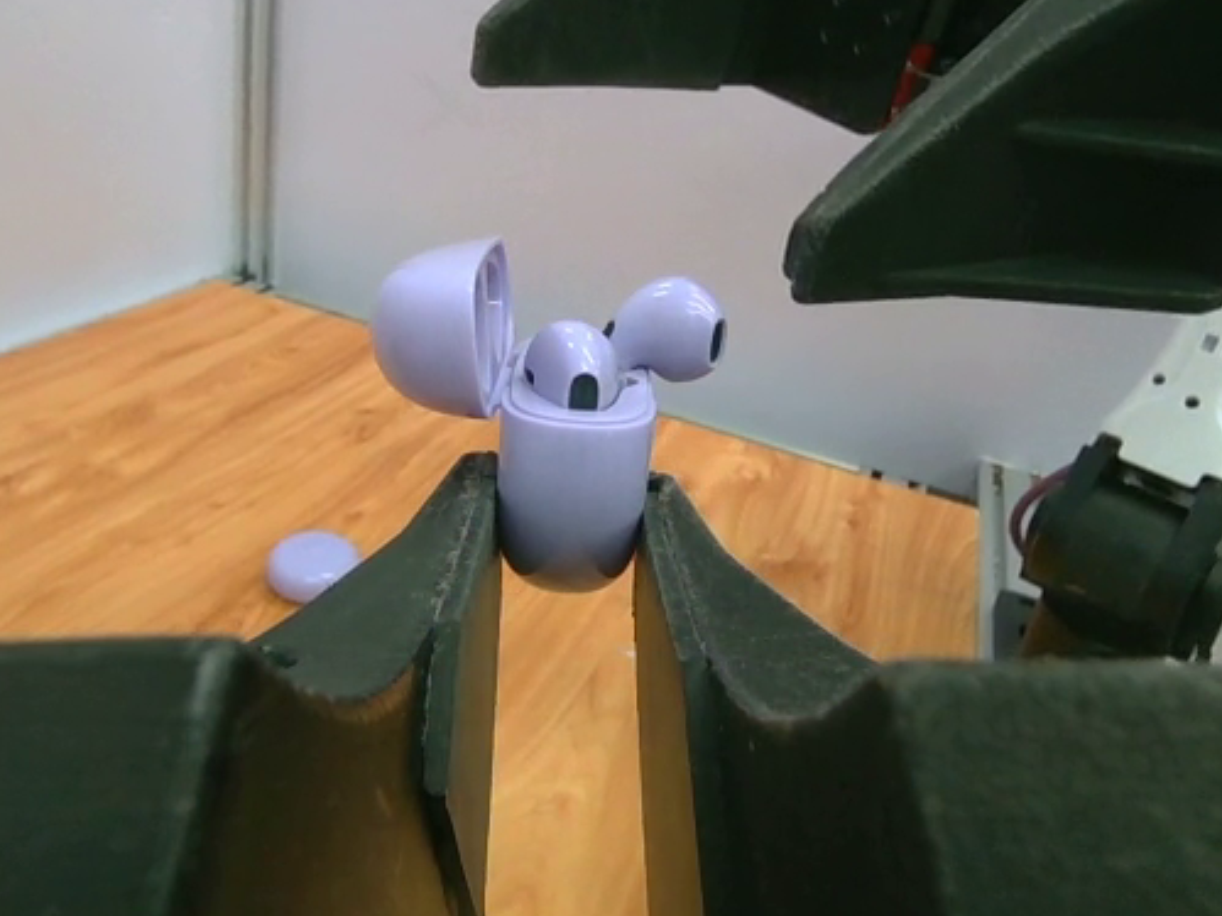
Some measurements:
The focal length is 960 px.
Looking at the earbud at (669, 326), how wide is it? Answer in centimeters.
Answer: 1.5 cm
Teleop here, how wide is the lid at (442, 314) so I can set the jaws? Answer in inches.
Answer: 0.8 in
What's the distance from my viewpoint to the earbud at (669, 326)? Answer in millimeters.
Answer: 128 mm
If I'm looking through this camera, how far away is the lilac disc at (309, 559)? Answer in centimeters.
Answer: 51.0 cm
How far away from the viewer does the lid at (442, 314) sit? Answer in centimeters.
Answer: 11.9 cm
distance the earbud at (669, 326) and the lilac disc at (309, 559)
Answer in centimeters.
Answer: 42.6 cm
